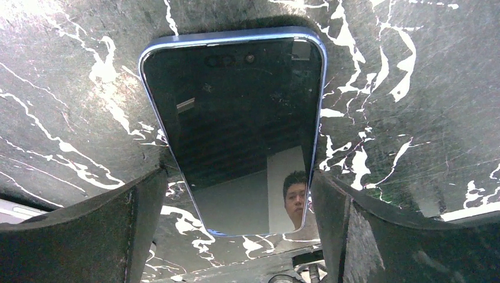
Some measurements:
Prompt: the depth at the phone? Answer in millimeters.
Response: approx. 103 mm

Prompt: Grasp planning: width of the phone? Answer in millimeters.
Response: approx. 72 mm

